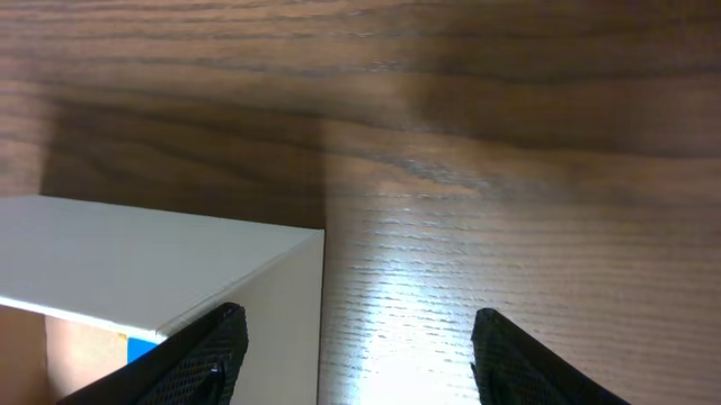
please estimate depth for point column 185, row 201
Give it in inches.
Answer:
7.5 inches
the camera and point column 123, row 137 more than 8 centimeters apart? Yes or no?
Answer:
yes
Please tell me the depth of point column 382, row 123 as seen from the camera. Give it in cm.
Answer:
15.9 centimeters
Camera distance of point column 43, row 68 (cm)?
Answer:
20.2 centimeters
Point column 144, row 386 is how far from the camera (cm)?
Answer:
6.1 centimeters
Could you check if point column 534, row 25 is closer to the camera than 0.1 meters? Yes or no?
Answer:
no
